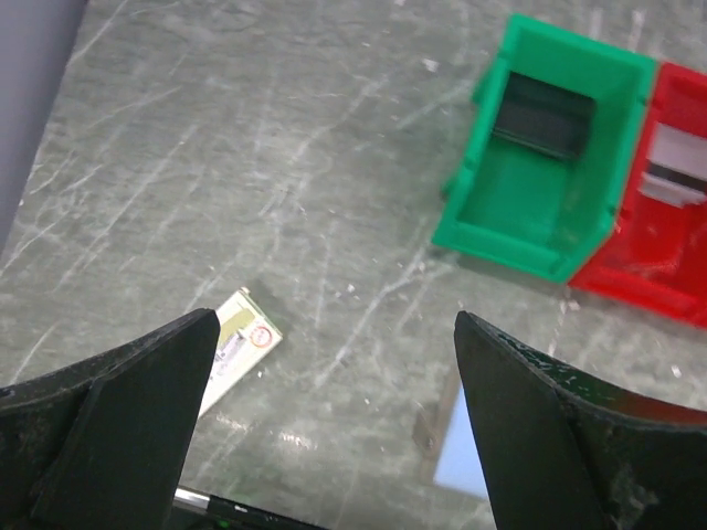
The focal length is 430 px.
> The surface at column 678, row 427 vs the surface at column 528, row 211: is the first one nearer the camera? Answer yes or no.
Yes.
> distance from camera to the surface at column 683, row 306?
36cm.
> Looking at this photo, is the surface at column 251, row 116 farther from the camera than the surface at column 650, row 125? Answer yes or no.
Yes.
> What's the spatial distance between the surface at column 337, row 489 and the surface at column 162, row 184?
32cm.
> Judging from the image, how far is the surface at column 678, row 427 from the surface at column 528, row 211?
37cm.
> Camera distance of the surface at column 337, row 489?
38cm.
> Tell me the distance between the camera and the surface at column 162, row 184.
39cm.
